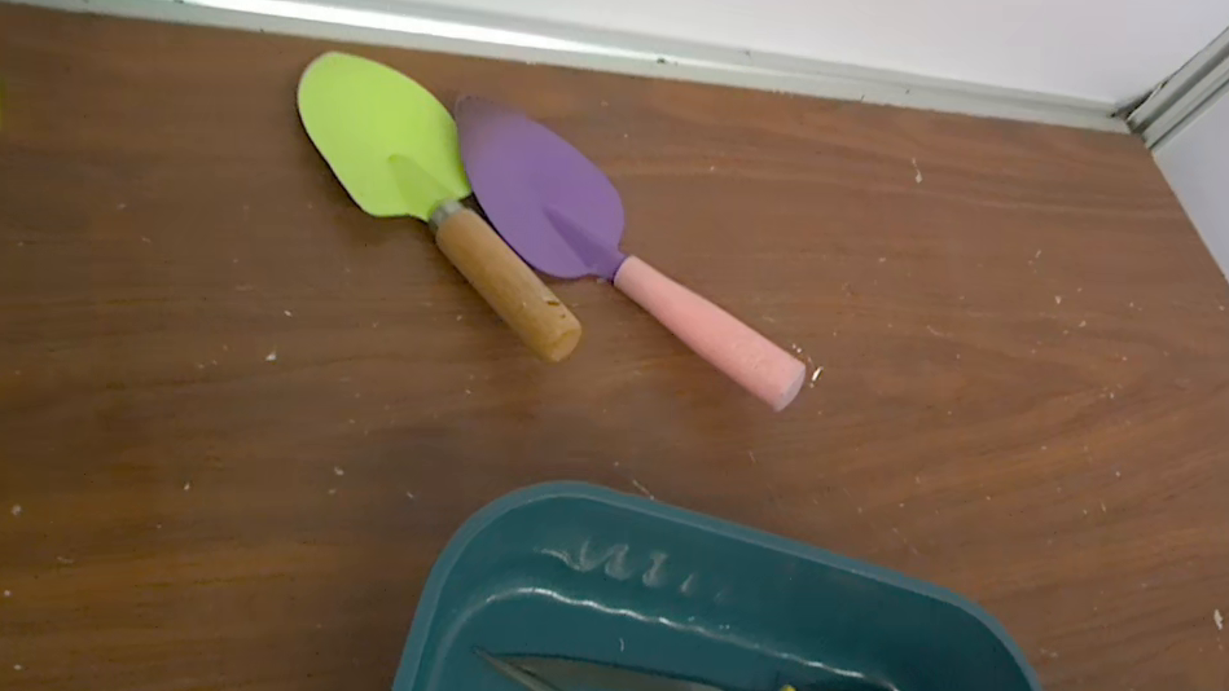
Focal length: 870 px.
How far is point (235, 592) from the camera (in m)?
0.30
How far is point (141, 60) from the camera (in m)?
0.39
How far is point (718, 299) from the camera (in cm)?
46.6
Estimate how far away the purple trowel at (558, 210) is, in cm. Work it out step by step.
Actual size ≈ 18.6 cm
Edge pixels: (455, 111), (734, 379)
Size in pixels = √((734 − 455)² + (379 − 111)²) = 387 px
Depth = focal length × actual size ÷ size in pixels = 870 × 18.6 ÷ 387 = 41.8 cm
